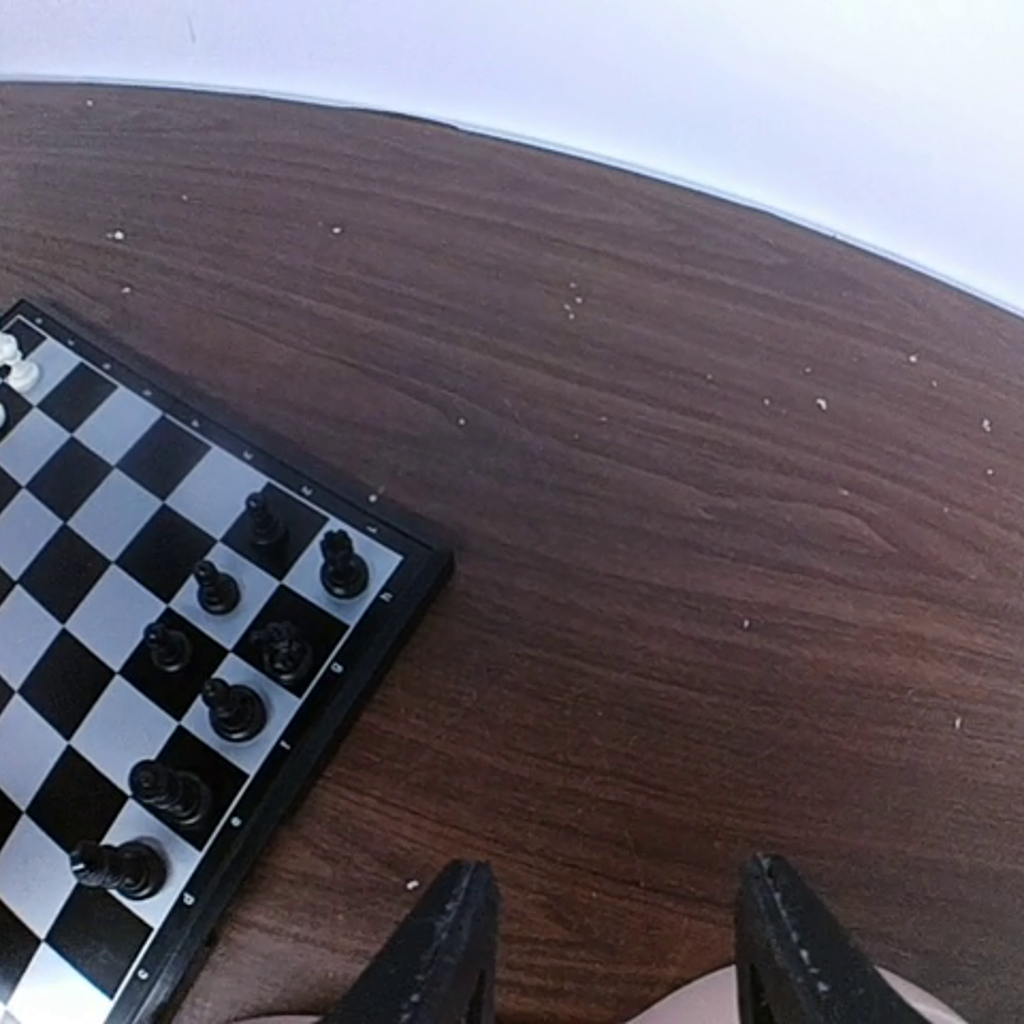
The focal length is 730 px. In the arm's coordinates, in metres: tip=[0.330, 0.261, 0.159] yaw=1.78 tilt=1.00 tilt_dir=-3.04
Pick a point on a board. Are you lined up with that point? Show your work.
Board: pixel (80, 517)
Spot straight below the gripper: (543, 914)
Gap right in the picture ≈ -0.193 m
Gap up in the picture ≈ 0.123 m
Picture right, in the arm's axes = (cos(yaw), sin(yaw)) = (cos(1.78), sin(1.78)) = (-0.208, 0.978)
Picture up, in the arm's axes = (-sin(yaw), cos(yaw)) = (-0.978, -0.208)
Move = gap right · picture right + gap up · picture up = -0.193 · (-0.208, 0.978) + 0.123 · (-0.978, -0.208) = (-0.080, -0.214) m
New position = tip + move = (0.330, 0.261) + (-0.080, -0.214) = (0.250, 0.047) m
Distance to move = √((-0.080)² + (-0.214)²) = 0.228 m
Lined up (within 0.02 m)? 0.228 ≥ 0.02, so no
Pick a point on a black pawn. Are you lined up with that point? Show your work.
Black pawn: pixel (237, 709)
Spot straight below the gripper: (543, 914)
Gap right in the picture ≈ -0.103 m
Gap up in the picture ≈ 0.055 m
Picture right, in the arm's axes = (cos(yaw), sin(yaw)) = (cos(1.78), sin(1.78)) = (-0.208, 0.978)
Picture up, in the arm's axes = (-sin(yaw), cos(yaw)) = (-0.978, -0.208)
Move = gap right · picture right + gap up · picture up = -0.103 · (-0.208, 0.978) + 0.055 · (-0.978, -0.208) = (-0.032, -0.112) m
New position = tip + move = (0.330, 0.261) + (-0.032, -0.112) = (0.298, 0.149) m
Distance to move = √((-0.032)² + (-0.112)²) = 0.116 m
Lined up (within 0.02 m)? 0.116 ≥ 0.02, so no
